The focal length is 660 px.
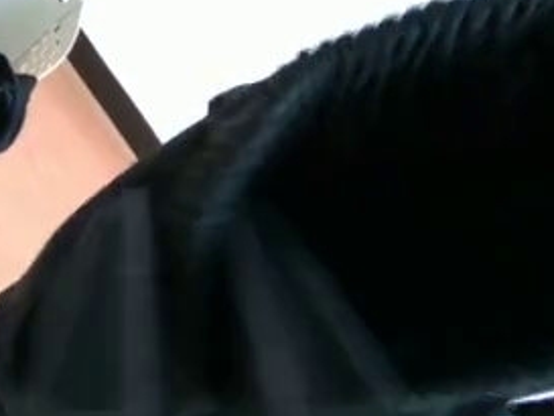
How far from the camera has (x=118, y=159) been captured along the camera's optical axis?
62.91 inches

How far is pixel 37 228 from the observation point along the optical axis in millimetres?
1315

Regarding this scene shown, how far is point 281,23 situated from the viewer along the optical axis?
1386mm

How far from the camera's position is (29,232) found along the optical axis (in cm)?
129.3

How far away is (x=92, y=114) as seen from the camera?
159.4 cm

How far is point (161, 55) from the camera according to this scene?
4.857 feet

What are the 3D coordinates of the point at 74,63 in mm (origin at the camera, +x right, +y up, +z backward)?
(-495, 356, -1573)

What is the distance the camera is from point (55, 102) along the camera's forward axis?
1.518 metres

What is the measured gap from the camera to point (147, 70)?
150.5cm

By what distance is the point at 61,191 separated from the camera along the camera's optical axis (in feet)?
4.623

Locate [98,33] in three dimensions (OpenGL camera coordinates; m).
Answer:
(-0.413, 0.407, -1.501)

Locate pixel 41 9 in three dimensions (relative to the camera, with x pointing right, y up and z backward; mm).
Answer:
(-466, 399, -1268)
